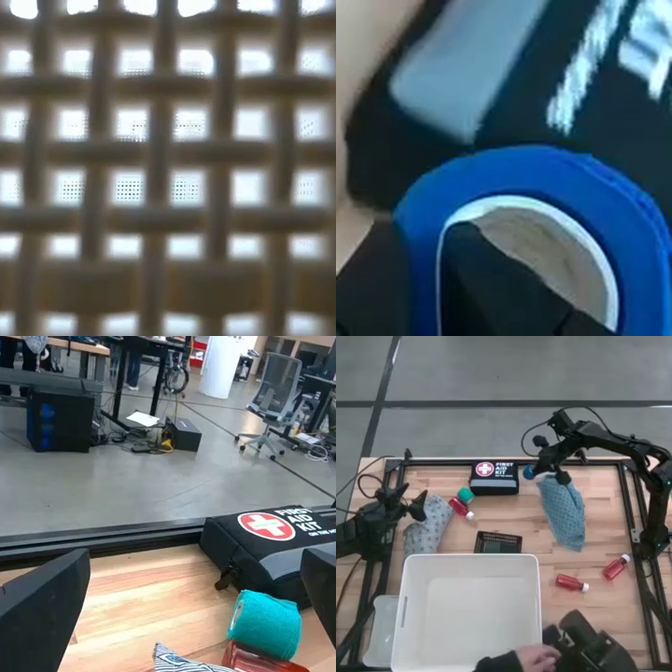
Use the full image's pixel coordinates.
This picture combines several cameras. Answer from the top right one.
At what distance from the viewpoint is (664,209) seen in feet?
0.626

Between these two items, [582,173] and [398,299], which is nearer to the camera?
[398,299]

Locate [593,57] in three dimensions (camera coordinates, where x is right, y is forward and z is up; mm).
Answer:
(24, 202, 31)

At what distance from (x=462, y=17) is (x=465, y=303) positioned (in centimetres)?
13.0

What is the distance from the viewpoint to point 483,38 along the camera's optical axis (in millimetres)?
195

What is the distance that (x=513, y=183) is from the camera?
111 mm

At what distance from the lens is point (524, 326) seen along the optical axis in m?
0.073

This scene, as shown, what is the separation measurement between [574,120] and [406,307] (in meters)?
0.121

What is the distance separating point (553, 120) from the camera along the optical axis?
189mm

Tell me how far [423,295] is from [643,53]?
132mm

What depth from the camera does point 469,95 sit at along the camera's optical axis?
186 millimetres

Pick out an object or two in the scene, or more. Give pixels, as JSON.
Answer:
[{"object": "small blue tub", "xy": [530, 265]}]

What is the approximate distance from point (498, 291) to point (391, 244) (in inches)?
0.80

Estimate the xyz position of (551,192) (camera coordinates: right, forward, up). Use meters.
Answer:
(0.007, 0.112, -0.004)

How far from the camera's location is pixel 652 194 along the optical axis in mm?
191

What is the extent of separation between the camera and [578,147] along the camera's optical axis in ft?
0.616
